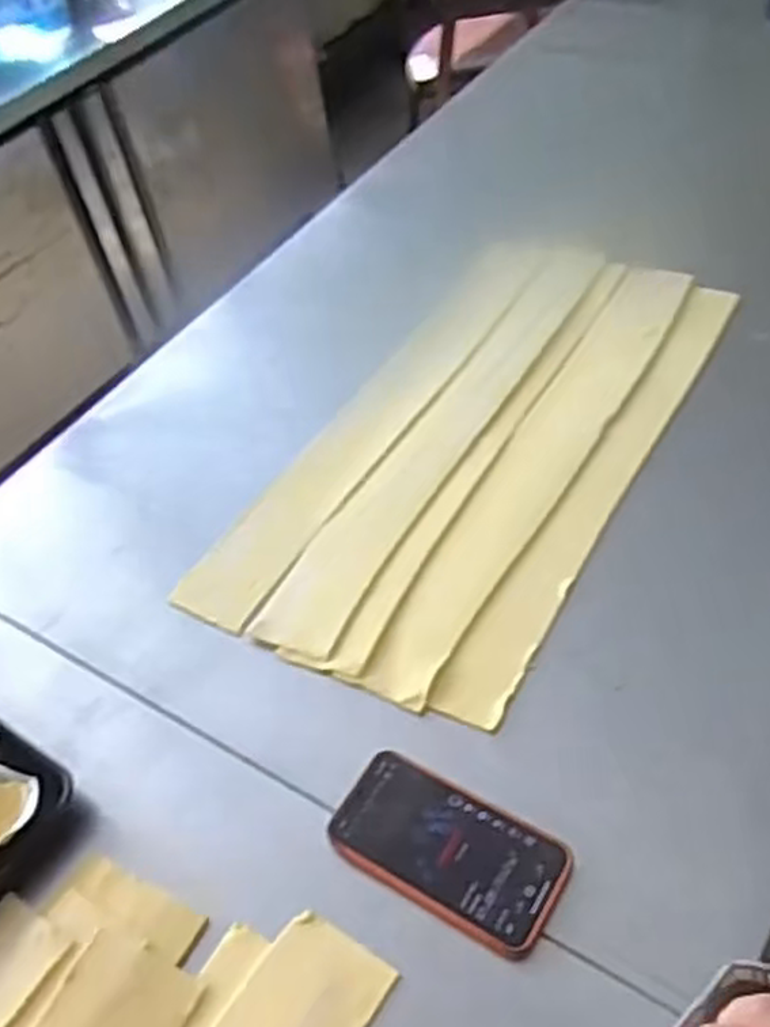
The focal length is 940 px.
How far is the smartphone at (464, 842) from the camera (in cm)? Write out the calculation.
Edges: (349, 790), (553, 910)
Actual span across the line of sight ≈ 16.6 cm
Apparent span = √((553 − 349)² + (910 − 790)²) = 237 px
Depth = focal length × actual span ÷ apparent span = 940 × 16.6 ÷ 237 = 65.8 cm
